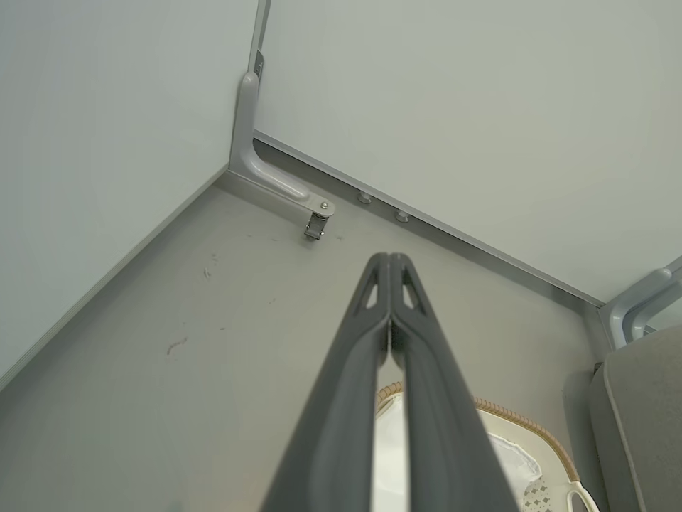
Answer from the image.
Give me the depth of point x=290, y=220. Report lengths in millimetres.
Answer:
660 mm, roughly.
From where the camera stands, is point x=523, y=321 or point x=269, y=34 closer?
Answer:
Point x=269, y=34, by the look of it.
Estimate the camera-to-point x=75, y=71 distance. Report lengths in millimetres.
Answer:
Roughly 248 mm from the viewpoint.
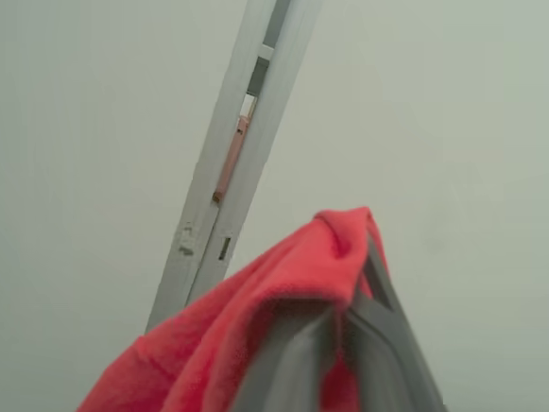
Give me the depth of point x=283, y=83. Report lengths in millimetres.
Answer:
560 mm, roughly.
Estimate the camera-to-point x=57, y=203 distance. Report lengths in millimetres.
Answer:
Roughly 531 mm from the viewpoint.
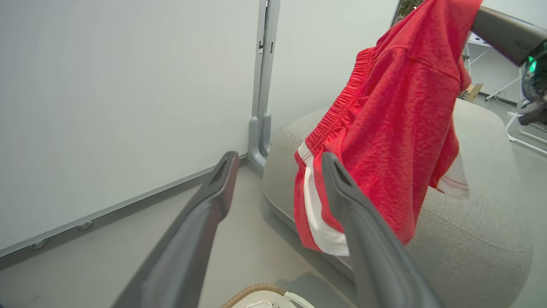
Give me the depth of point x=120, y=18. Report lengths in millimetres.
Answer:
377 mm, roughly.
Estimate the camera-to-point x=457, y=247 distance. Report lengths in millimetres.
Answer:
Roughly 304 mm from the viewpoint.
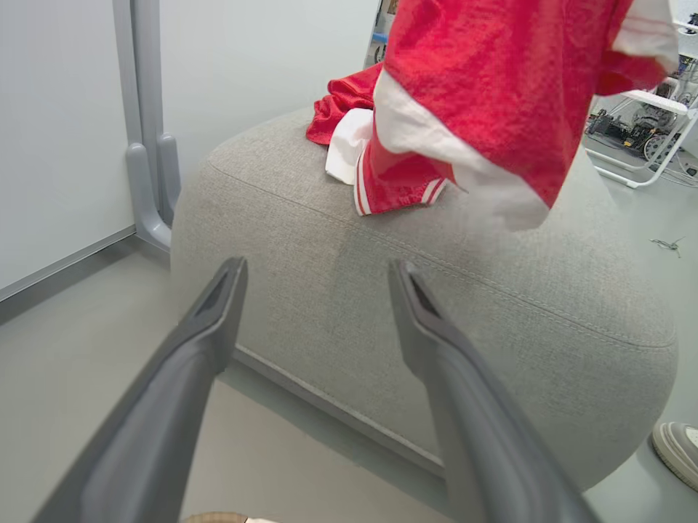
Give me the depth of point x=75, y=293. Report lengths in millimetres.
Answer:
521 mm, roughly.
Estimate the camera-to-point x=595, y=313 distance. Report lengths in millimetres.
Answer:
Roughly 303 mm from the viewpoint.
